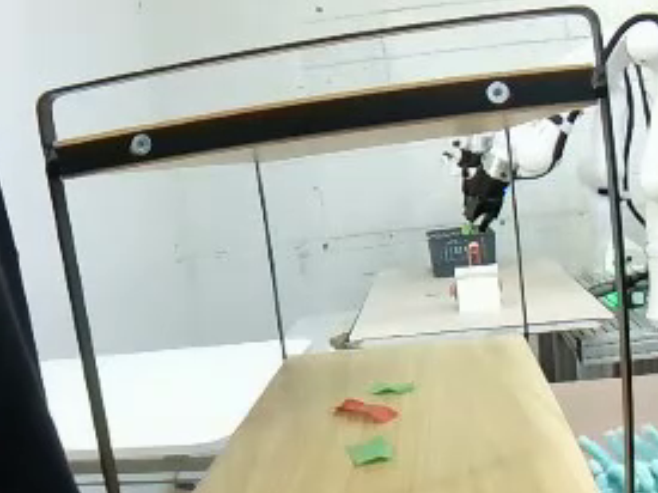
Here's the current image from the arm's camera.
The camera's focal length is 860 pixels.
From where the picture was taken, the spot at pixel (29, 51) is about 235cm away.
From where the picture was taken, the spot at pixel (321, 369) is about 65cm away.
From where the picture was taken, the spot at pixel (159, 199) is about 335cm away.
From where the picture was taken, the spot at pixel (166, 29) is about 343cm away.
From where the picture was taken, the spot at pixel (649, 252) is about 202cm away.
